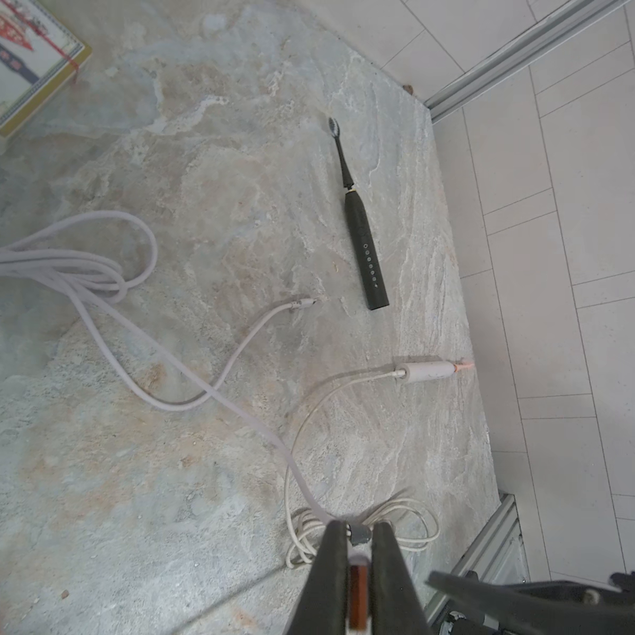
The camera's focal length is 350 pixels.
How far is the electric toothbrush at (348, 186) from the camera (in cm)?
39.8
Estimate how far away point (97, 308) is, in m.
0.224
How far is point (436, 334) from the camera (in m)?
0.549
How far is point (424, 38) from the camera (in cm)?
52.9
